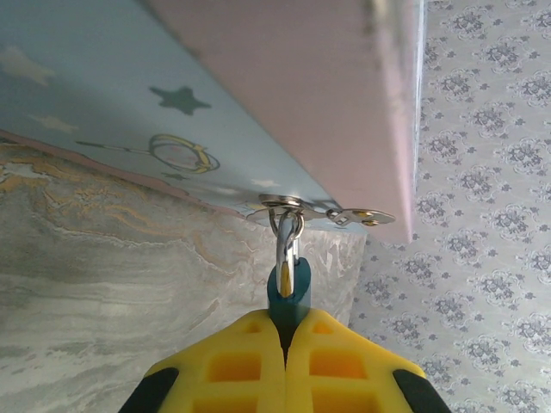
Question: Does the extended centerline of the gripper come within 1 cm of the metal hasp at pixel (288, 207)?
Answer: Nope

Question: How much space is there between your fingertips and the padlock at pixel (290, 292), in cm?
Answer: About 1.6 cm

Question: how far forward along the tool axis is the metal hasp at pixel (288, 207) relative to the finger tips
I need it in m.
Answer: About 0.020 m

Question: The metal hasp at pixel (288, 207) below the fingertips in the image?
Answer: Nope

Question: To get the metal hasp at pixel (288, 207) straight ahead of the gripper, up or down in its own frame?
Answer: Up

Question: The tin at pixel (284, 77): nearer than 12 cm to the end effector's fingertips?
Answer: Yep

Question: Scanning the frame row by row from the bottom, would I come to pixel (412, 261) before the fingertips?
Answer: Nope

